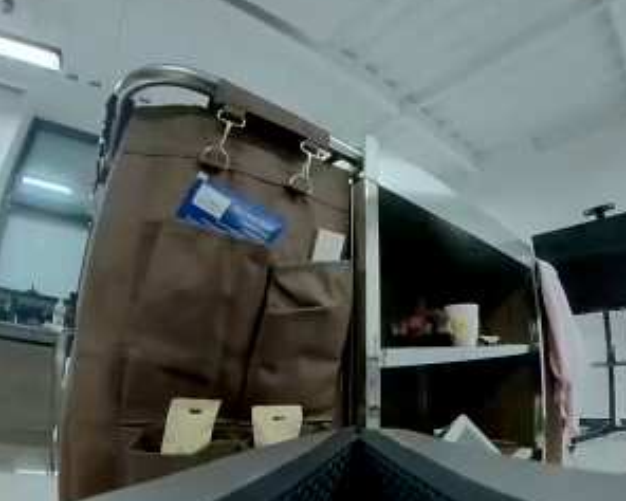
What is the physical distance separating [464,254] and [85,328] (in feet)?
2.50

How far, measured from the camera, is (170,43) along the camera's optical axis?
6.894 ft

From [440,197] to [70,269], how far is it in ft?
11.21

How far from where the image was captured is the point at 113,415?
0.817 feet

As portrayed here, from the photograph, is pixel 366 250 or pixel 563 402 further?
pixel 563 402

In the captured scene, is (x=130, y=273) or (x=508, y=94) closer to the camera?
(x=130, y=273)

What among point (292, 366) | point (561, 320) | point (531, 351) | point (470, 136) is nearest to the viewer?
point (292, 366)

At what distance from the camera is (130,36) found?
6.628 ft

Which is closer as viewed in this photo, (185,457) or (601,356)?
(185,457)

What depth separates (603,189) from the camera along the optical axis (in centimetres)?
240.7

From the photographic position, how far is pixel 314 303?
0.31 meters

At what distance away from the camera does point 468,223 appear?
622 millimetres

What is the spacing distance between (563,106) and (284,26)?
278.2 cm

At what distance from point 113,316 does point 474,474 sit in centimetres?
30.4

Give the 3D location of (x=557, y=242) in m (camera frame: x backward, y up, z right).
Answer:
(-2.598, 0.117, 2.395)

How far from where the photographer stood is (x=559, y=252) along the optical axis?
2552 millimetres

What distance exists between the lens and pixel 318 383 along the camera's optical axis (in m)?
0.33

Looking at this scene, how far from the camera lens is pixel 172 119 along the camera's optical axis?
33.9cm

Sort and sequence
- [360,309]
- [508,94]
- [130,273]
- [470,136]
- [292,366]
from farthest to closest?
[470,136]
[508,94]
[360,309]
[292,366]
[130,273]

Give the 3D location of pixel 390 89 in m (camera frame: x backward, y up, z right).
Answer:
(-2.814, 1.543, 0.693)

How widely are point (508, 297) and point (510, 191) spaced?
296.6 cm

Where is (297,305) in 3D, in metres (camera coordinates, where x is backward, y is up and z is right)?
(-0.303, -0.052, -0.016)

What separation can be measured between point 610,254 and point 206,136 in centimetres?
330.7
